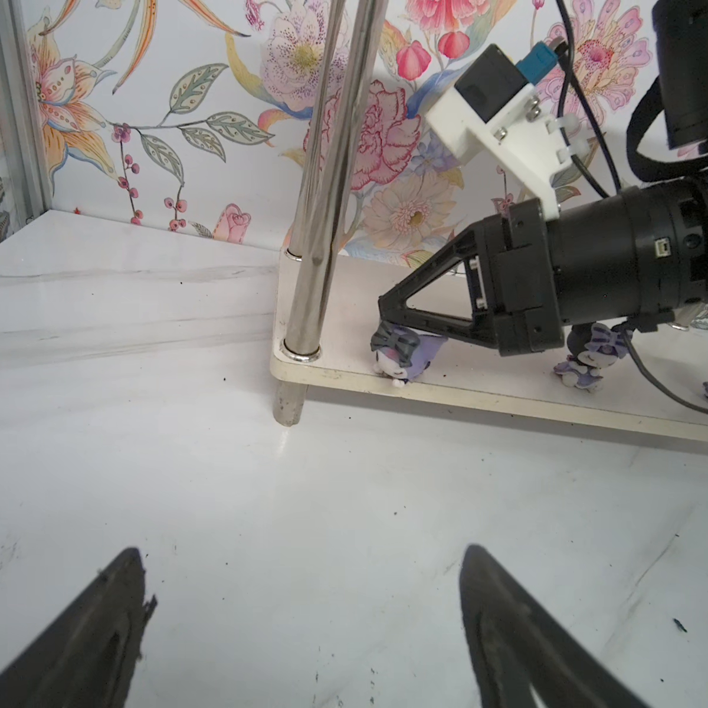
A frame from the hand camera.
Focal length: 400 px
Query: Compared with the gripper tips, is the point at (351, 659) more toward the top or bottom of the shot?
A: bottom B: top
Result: A
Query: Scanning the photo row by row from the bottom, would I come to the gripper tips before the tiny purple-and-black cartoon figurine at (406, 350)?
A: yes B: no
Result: A
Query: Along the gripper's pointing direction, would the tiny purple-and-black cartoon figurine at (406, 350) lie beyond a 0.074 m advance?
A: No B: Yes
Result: B
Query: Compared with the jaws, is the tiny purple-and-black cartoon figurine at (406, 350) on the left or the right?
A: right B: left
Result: A
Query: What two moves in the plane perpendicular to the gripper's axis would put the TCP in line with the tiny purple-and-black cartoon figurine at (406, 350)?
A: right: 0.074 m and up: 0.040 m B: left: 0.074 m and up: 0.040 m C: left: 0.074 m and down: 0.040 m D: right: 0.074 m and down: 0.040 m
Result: D
